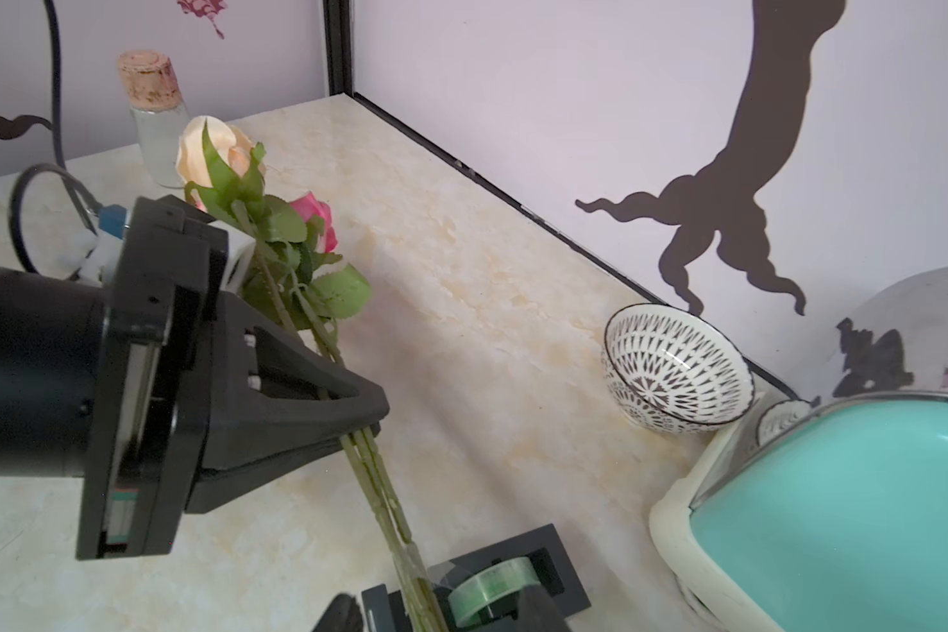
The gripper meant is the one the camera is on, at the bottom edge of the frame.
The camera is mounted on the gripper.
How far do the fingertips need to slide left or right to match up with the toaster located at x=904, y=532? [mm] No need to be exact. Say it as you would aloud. Right by two hundred millimetres
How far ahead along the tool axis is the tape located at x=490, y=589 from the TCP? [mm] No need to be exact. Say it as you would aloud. Eighty-four millimetres
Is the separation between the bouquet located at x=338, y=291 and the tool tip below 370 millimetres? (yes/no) Yes
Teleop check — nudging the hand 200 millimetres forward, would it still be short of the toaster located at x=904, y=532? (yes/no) No
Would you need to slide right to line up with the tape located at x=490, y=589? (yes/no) Yes
